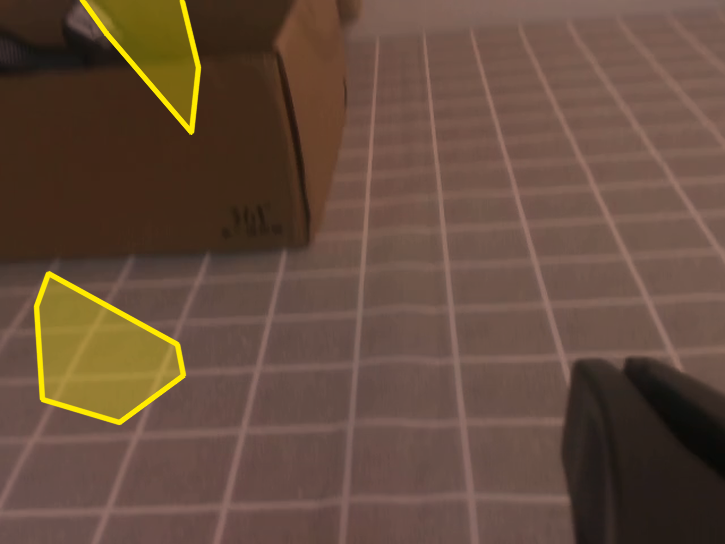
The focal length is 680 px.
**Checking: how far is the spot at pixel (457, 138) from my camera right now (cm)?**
From the lens, the spot at pixel (457, 138) is about 51.6 centimeters away.

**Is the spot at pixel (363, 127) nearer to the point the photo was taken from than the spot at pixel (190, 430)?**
Nope

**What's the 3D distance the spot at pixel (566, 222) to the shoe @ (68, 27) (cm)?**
Measured point to point, the spot at pixel (566, 222) and the shoe @ (68, 27) are 37.3 centimeters apart.

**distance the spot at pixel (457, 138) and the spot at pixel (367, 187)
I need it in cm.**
From the spot at pixel (457, 138) to the spot at pixel (367, 187) it is 9.3 centimeters.

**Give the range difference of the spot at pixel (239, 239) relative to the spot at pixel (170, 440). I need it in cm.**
Relative to the spot at pixel (170, 440), the spot at pixel (239, 239) is further back by 11.0 centimeters.

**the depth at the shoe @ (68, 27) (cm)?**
From the viewpoint of this photo, the shoe @ (68, 27) is 49.4 centimeters away.

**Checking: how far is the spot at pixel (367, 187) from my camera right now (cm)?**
In this image, the depth of the spot at pixel (367, 187) is roughly 47.0 centimeters.

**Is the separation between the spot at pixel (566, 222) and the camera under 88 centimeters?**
Yep

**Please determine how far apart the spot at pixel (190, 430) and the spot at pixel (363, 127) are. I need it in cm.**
The distance from the spot at pixel (190, 430) to the spot at pixel (363, 127) is 32.2 centimeters.

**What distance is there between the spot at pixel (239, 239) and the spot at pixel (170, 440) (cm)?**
The spot at pixel (239, 239) and the spot at pixel (170, 440) are 14.6 centimeters apart.

